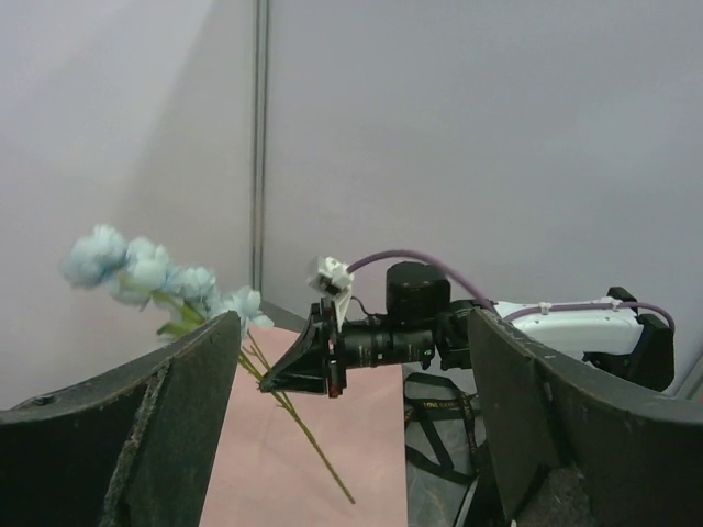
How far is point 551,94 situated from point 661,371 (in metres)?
0.470

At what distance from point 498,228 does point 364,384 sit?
17.52 inches

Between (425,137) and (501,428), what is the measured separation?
2.666 feet

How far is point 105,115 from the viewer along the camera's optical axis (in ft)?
2.354

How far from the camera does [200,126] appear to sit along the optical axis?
2.954 ft

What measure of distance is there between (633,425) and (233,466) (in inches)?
31.68

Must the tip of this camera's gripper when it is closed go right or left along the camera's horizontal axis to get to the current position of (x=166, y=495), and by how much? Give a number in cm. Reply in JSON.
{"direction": "left", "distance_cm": 4.0}

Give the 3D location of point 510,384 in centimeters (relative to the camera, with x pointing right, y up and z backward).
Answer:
(3.8, -3.0, -10.8)

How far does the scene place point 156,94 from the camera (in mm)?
787

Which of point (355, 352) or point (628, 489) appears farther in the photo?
point (355, 352)

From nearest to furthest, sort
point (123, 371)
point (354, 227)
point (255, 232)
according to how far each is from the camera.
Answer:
point (123, 371) < point (354, 227) < point (255, 232)

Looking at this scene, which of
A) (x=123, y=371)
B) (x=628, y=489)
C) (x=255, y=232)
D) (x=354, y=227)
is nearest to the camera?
(x=628, y=489)

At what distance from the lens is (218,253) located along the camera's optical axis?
1080mm

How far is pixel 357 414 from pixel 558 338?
495 millimetres

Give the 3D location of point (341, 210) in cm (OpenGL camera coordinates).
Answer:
(-4.0, 13.2, -102.5)

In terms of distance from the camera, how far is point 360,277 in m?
1.071

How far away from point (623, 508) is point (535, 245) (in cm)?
83.2

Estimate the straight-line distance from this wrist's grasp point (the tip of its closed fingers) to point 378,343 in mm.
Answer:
352

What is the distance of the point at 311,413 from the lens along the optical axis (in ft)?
2.861

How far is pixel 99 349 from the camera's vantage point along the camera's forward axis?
858 mm

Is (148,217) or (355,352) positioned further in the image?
(148,217)

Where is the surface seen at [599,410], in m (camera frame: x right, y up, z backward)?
(0.039, -0.024, -0.069)

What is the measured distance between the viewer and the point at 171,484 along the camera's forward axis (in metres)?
0.095

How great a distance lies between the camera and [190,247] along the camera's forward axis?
3.246 feet

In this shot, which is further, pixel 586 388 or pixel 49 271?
pixel 49 271

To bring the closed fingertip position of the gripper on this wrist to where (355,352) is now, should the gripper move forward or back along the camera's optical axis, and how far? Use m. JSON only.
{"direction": "forward", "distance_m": 0.340}

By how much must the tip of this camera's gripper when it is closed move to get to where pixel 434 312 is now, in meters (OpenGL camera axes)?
(0.089, -0.035, -0.341)
